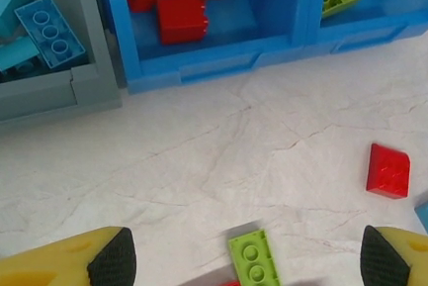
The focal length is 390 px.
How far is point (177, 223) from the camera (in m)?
0.32
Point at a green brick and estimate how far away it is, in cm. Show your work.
Pixel: (256, 283)
Opposite edges: (238, 281), (275, 269)
Size in pixels = √((275 − 238)² + (281 − 269)²) = 39 px
True size ≈ 3.1 cm
Depth = focal length × true size / size in pixels = 390 × 3.1 / 39 = 31.0 cm
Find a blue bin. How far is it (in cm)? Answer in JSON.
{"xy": [231, 65], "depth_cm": 33.4}
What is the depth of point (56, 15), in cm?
33.6
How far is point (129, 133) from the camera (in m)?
0.34
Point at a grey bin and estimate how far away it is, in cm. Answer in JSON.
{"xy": [34, 95], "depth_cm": 27.3}
